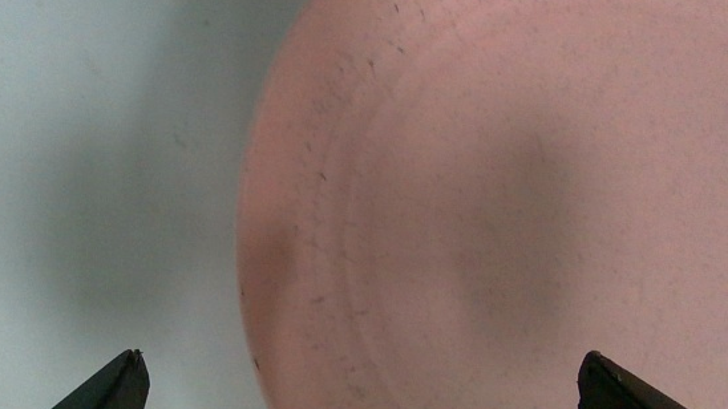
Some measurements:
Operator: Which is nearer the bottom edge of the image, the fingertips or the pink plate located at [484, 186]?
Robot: The fingertips.
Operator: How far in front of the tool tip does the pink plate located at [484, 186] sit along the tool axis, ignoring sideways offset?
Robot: 67 mm.
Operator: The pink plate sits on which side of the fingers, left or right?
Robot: Right.
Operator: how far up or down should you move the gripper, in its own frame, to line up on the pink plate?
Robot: 6 mm up.
